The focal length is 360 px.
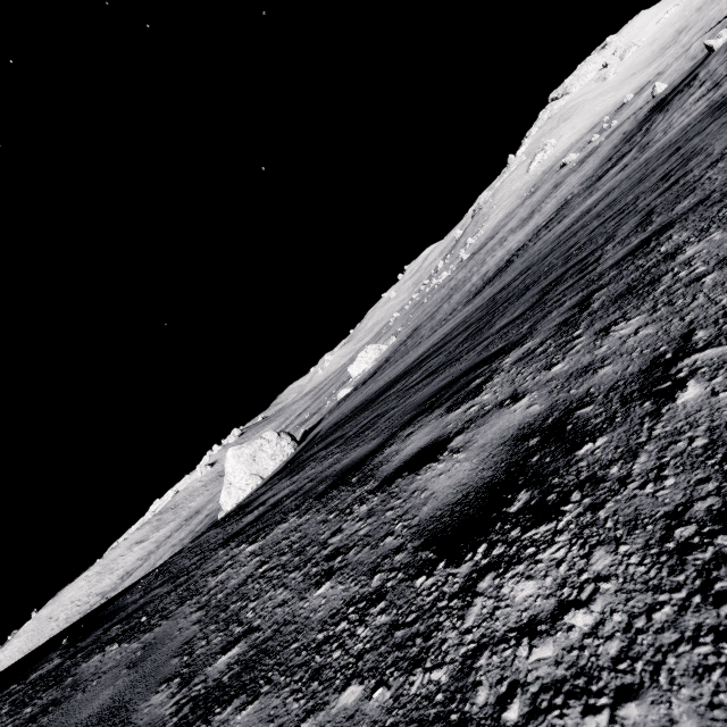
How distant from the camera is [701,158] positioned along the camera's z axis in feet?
23.1

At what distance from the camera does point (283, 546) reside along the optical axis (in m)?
2.81

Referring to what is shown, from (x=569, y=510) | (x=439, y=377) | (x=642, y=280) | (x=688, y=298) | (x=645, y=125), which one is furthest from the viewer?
(x=645, y=125)

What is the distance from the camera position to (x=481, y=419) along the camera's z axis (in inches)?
95.6

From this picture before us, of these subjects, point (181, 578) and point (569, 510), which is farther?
point (181, 578)

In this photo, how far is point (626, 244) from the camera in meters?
5.14

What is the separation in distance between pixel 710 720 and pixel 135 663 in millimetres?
3192

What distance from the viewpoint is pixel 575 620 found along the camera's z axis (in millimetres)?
861

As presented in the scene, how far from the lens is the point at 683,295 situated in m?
2.05

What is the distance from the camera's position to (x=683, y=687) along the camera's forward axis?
2.09ft

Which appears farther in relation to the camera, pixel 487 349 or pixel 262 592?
pixel 487 349

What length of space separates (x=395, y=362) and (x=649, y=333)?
23104 mm

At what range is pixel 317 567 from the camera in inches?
81.5

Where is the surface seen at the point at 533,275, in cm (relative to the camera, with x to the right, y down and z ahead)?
(499, -259, 1069)

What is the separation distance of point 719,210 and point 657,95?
5723cm

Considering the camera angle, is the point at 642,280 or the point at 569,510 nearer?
the point at 569,510

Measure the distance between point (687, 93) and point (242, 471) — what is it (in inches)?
1487

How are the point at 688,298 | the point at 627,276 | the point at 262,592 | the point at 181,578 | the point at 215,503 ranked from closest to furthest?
the point at 688,298, the point at 262,592, the point at 627,276, the point at 181,578, the point at 215,503

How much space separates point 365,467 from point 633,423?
2.28 metres

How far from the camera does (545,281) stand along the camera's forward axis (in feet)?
25.3

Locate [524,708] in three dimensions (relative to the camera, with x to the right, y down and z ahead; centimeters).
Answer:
(34, 73, 77)

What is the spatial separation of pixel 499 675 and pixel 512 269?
21228 millimetres

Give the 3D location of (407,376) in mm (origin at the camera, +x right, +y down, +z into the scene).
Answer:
(1268, 379, 10539)
